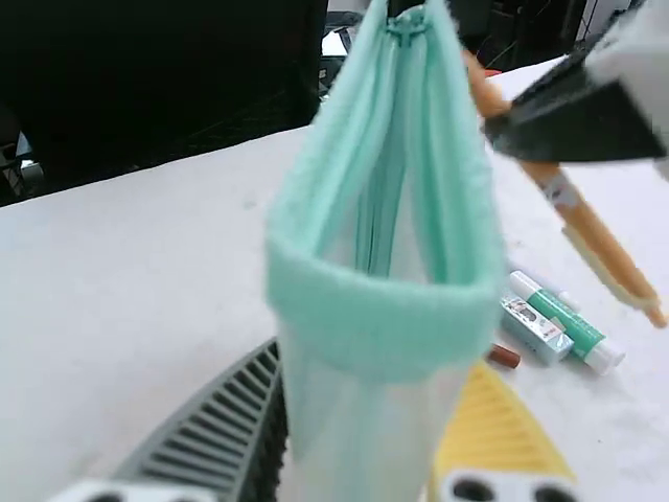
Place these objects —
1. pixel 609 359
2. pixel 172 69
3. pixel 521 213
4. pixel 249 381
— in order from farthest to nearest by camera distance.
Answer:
pixel 172 69 > pixel 521 213 > pixel 609 359 > pixel 249 381

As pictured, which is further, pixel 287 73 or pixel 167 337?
pixel 287 73

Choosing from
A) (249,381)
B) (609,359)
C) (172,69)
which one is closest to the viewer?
(249,381)

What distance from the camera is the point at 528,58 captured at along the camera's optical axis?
2051 mm

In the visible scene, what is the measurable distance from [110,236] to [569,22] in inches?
80.46

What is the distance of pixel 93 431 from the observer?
0.834ft

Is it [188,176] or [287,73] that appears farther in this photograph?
[287,73]

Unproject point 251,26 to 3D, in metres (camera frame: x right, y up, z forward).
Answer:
(-0.102, 0.275, 0.583)

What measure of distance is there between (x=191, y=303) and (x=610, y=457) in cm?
25.4

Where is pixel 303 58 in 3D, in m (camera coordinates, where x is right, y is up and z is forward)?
(-0.045, 0.281, 0.691)

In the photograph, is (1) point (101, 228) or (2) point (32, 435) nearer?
(2) point (32, 435)

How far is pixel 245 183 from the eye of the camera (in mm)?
415

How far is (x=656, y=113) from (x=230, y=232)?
308 mm

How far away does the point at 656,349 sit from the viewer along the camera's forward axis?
27.7 cm

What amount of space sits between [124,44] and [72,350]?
37.6cm

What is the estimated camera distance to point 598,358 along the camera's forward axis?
0.844 ft

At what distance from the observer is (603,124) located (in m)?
0.10

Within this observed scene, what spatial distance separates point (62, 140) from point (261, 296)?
45.0 cm

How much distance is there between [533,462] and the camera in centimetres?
8.2

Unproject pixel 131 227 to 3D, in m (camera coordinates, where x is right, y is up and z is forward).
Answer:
(-0.162, 0.018, 0.377)

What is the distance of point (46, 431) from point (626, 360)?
1.072 feet

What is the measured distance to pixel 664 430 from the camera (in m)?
0.24

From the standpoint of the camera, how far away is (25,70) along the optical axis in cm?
51.8
